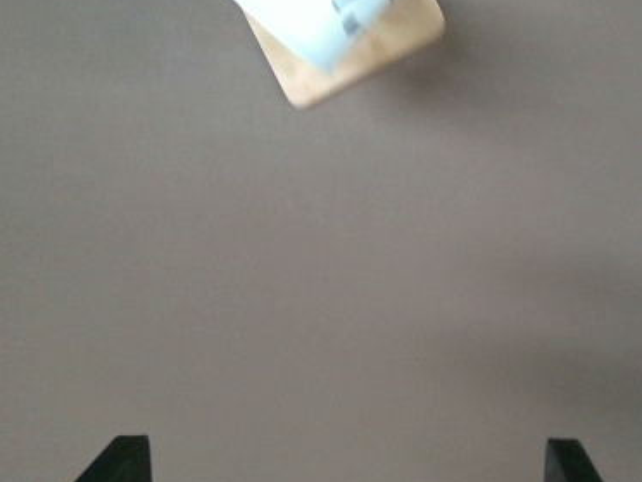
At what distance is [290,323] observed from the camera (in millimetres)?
658

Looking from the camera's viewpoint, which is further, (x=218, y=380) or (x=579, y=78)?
(x=218, y=380)

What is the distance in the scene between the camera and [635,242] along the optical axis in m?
0.58

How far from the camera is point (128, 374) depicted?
2.294 ft

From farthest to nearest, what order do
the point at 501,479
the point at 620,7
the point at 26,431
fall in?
the point at 26,431, the point at 501,479, the point at 620,7

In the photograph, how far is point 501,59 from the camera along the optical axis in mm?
588

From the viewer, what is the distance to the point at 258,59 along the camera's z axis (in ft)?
2.08

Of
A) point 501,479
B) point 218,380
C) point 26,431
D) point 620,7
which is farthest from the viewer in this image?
point 26,431

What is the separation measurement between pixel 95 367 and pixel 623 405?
1.704ft

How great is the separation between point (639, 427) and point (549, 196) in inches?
9.16

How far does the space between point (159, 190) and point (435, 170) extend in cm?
26.9

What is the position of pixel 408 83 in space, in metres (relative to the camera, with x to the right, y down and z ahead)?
(0.081, -0.145, 0.608)

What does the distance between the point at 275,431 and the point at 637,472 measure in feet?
1.15

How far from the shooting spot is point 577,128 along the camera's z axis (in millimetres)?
581

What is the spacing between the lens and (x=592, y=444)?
61.1 cm

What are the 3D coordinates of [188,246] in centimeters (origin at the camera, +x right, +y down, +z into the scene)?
(-12.7, 0.5, 67.0)

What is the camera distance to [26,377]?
723 mm

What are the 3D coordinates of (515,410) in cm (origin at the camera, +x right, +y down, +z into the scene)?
(18.4, 16.0, 62.2)

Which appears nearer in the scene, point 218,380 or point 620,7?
point 620,7

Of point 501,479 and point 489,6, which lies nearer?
point 489,6

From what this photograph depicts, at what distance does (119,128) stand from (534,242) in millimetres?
412

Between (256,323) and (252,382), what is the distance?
2.34 inches

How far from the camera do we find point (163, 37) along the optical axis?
2.136 feet
